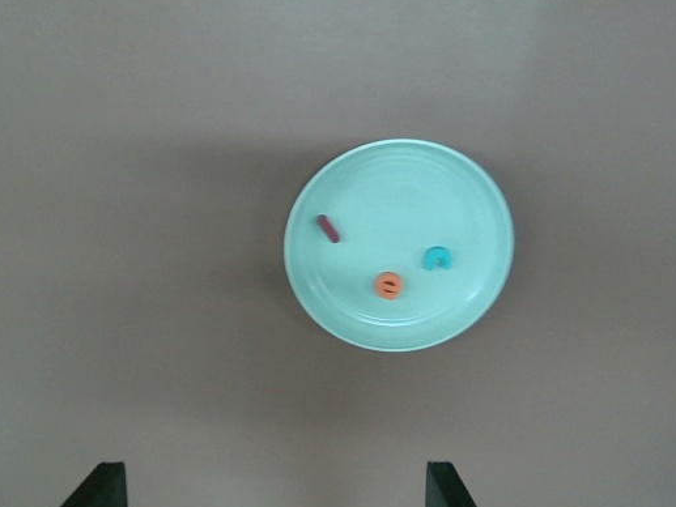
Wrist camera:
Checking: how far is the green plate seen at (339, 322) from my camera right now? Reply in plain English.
From the lens, the green plate seen at (339, 322) is about 48.2 centimetres away.
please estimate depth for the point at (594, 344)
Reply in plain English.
From where the picture was taken, the point at (594, 344) is about 50.6 centimetres away.
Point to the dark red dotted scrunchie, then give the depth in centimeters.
I don't see any dark red dotted scrunchie in this image.
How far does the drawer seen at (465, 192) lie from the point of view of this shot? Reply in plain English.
I can't spot any drawer.
